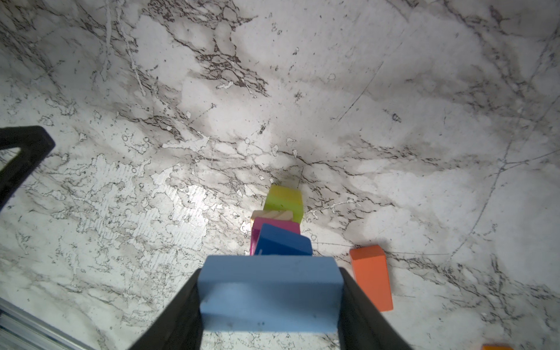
The spot at pixel (472, 101) sits 159 mm from the camera.
The distance from the spot at pixel (213, 38) to the spot at pixel (449, 319) is 348 mm.
The real-world distance between the spot at pixel (307, 323) and the spot at pixel (119, 178) is approximately 218 mm.
The camera is separated from the spot at pixel (440, 128) by 165 mm.
The spot at pixel (213, 38) appears at a camera distance of 166 mm.
The Euclidean distance from the spot at pixel (406, 294) to the spot at pixel (472, 101) measures 180 mm.
